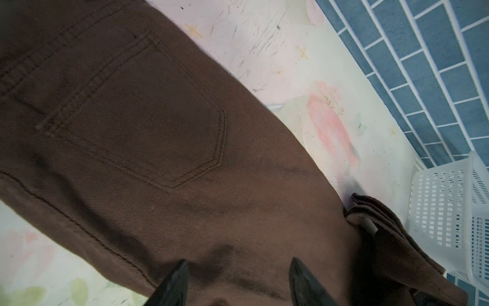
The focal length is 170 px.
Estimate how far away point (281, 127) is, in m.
0.24
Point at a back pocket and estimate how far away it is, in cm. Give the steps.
Position in the image: (148, 119)
Endpoints: (108, 163), (197, 80)
Size in the image = √((197 - 108)² + (163 - 80)²) = 122 px
Real size ≈ 12.0 cm
Depth = focal length · real size / size in the image = 170 · 12.0 / 122 = 16.7 cm
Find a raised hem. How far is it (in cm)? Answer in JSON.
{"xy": [376, 209], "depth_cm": 30.6}
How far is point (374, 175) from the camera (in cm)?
40.2
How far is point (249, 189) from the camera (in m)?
0.21
